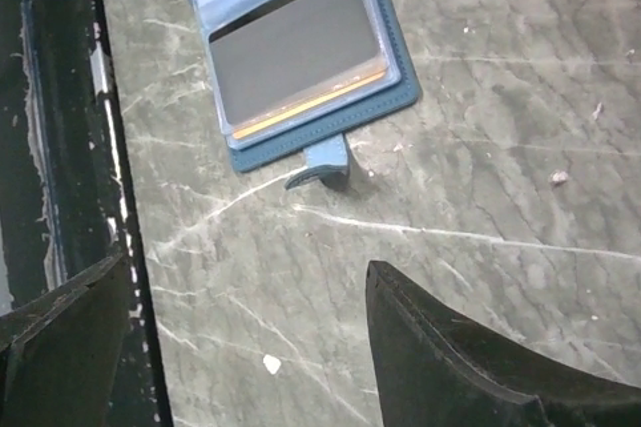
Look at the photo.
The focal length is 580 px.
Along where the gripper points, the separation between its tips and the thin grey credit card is 15.9 cm.
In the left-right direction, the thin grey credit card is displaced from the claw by 2.4 cm to the right.
